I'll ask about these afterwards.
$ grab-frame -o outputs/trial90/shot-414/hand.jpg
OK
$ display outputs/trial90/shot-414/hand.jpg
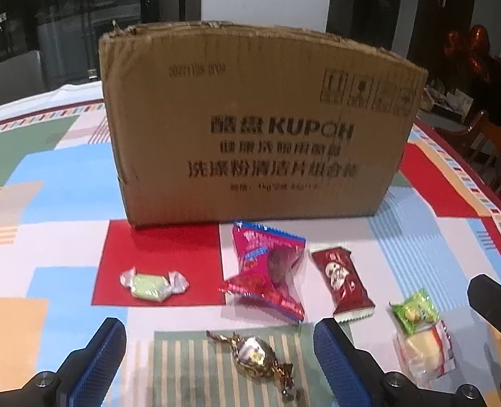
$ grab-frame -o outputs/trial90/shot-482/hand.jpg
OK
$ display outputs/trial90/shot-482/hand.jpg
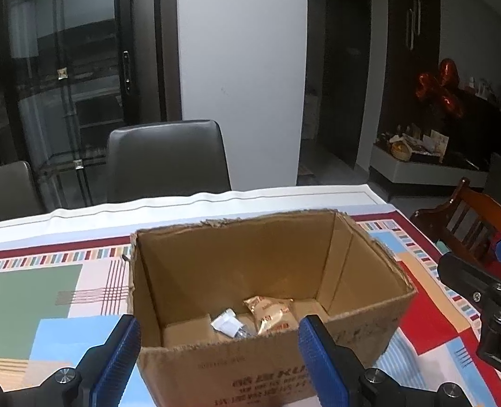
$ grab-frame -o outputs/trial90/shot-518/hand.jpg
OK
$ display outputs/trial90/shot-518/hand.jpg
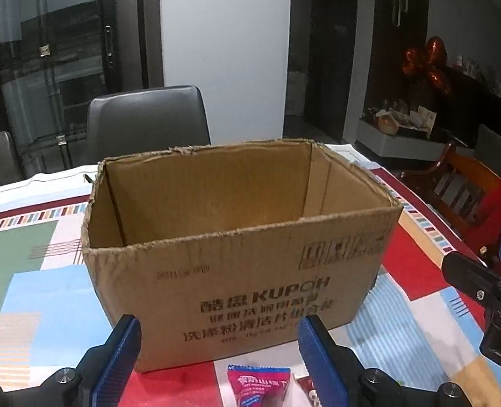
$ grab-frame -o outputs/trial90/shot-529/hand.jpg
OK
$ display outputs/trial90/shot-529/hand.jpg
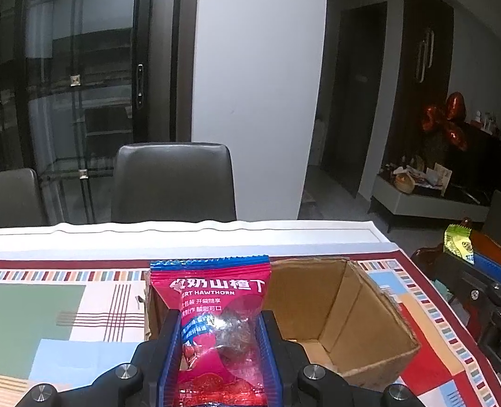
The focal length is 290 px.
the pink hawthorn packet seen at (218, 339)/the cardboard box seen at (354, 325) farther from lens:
The cardboard box
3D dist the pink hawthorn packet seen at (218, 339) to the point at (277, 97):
131.4 cm
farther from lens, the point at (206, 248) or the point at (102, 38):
The point at (102, 38)
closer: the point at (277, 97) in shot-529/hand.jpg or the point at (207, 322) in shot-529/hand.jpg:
The point at (207, 322) in shot-529/hand.jpg
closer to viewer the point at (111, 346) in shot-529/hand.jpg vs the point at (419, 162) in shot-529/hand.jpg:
The point at (111, 346) in shot-529/hand.jpg
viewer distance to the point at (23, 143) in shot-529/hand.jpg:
116.1 cm
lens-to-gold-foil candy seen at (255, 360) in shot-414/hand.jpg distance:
14.1 cm
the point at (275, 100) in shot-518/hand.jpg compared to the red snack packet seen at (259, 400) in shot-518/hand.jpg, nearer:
The red snack packet seen at (259, 400) in shot-518/hand.jpg
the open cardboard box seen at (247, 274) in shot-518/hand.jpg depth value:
18.0 cm
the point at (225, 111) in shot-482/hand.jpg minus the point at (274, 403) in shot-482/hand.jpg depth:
105.8 cm
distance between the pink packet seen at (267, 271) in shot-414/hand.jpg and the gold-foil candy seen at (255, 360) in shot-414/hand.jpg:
5.4 cm
